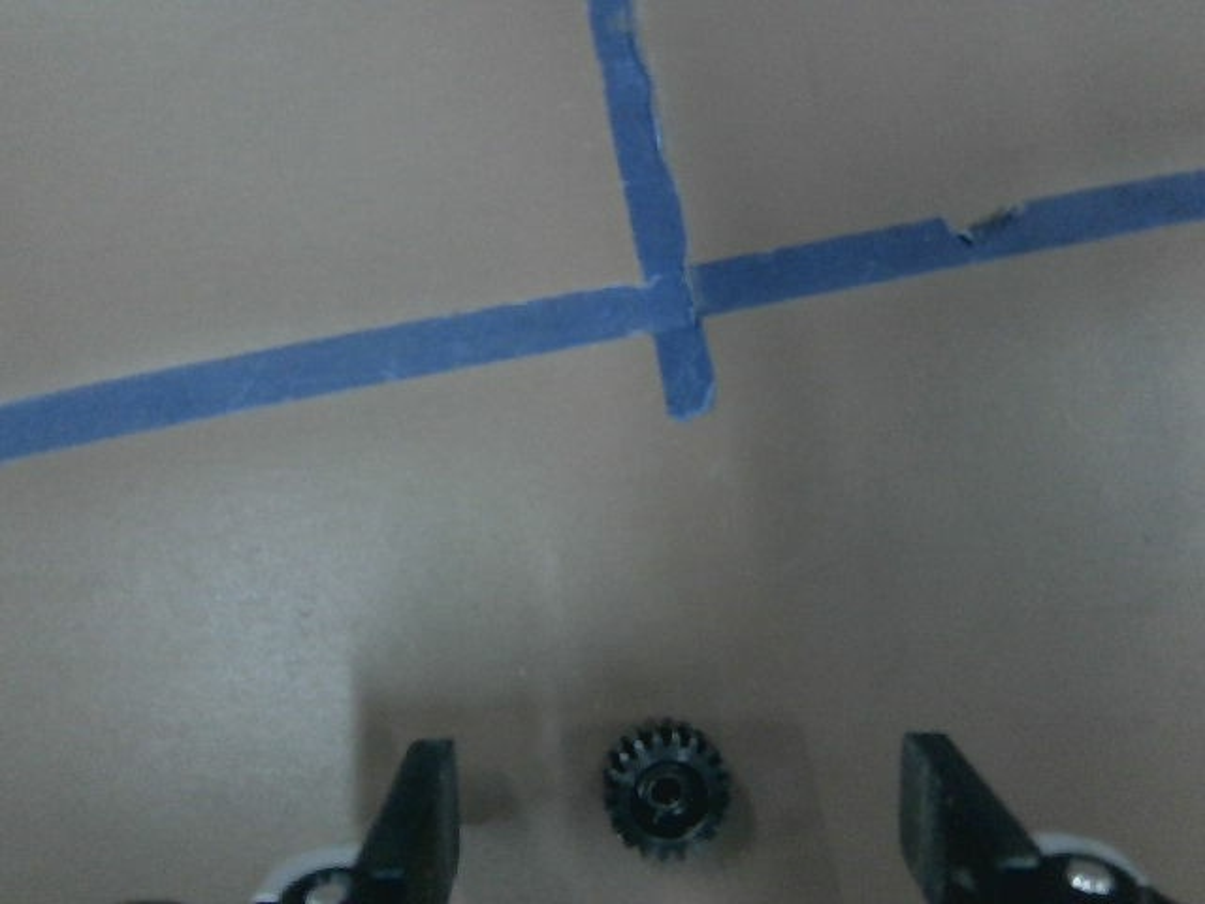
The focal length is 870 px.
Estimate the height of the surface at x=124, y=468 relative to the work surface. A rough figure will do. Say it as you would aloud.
Zero millimetres
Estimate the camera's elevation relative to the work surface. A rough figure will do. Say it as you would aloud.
One hundred fifty-nine millimetres
